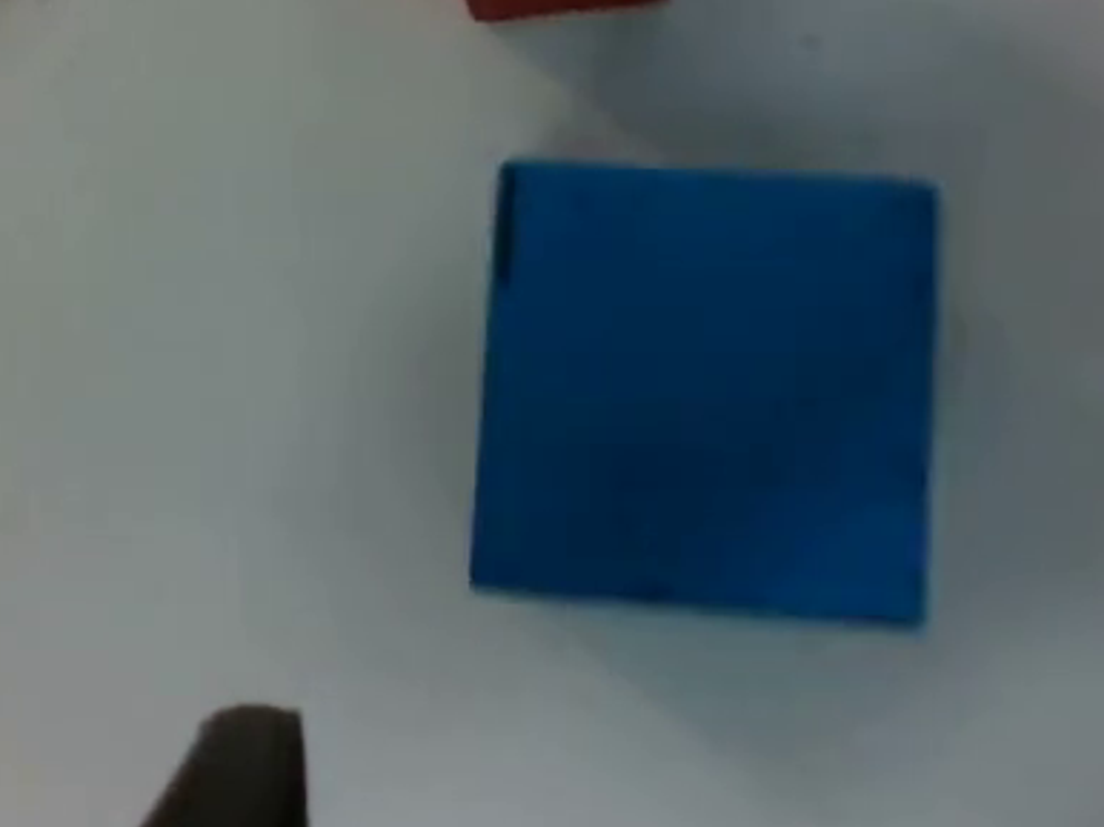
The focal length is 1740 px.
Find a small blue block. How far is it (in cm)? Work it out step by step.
Position in the image: (710, 341)
Opposite edges: (486, 381), (931, 403)
Apparent size = √((931 - 486)² + (403 - 381)²) = 446 px
Actual size ≈ 4.8 cm
Distance from the camera = focal length × actual size / apparent size = 1740 × 4.8 / 446 = 18.7 cm
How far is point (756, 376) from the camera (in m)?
0.192
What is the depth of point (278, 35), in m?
0.255
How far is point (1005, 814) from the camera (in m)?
0.232
